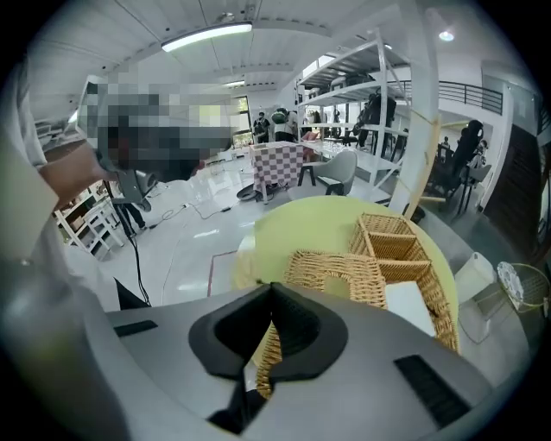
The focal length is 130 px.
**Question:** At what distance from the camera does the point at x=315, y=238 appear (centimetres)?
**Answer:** ~34.0 centimetres.

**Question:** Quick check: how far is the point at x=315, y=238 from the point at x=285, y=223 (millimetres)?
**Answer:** ~105 millimetres.

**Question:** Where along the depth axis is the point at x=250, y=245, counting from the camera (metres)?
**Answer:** ~0.337 metres.

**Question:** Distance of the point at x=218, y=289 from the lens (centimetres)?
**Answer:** ~100.2 centimetres.

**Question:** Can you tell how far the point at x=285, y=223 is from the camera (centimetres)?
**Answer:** ~39.8 centimetres.

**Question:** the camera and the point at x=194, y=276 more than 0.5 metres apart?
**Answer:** Yes.

